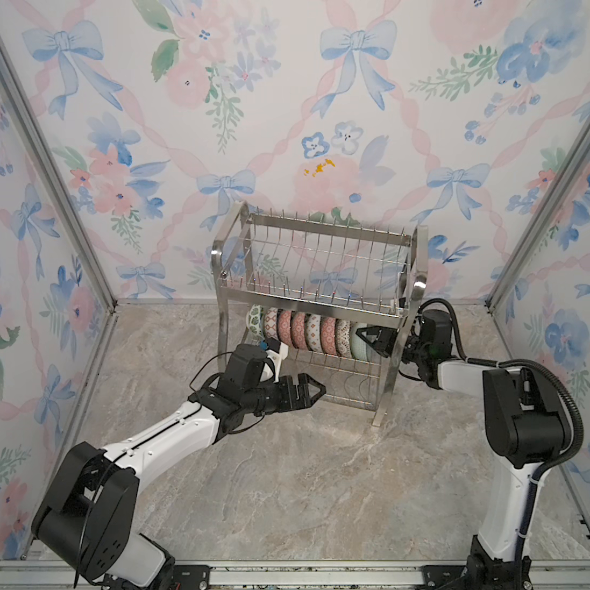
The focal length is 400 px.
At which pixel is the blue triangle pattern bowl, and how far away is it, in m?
(270, 314), 1.027 m
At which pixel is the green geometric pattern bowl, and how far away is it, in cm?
(313, 320), 101.7 cm
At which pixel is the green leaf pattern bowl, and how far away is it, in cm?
(254, 335), 104.2 cm
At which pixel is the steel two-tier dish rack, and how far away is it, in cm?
(338, 296), 127.0 cm
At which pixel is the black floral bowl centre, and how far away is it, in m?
(284, 318), 1.023 m
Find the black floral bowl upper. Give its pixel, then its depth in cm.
(328, 340), 99.9 cm
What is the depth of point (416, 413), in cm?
99.6
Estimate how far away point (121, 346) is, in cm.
112.7
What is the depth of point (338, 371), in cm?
104.2
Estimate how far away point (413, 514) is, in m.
0.843
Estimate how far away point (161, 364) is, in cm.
108.3
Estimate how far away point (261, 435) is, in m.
0.956
